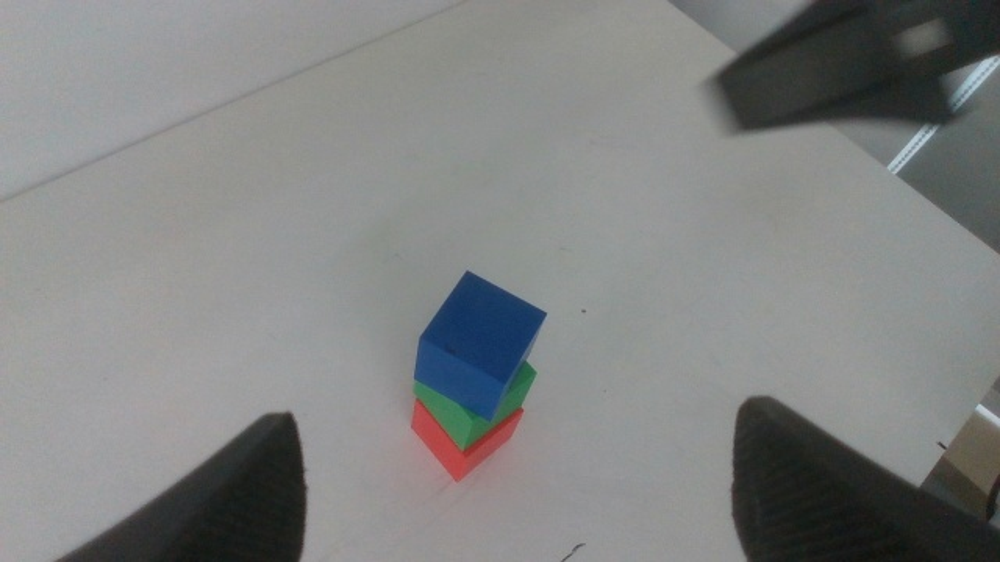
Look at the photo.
the blue cube at (480, 333) observed depth: 37 cm
width of the blue cube at (480, 333) in scene: 5 cm
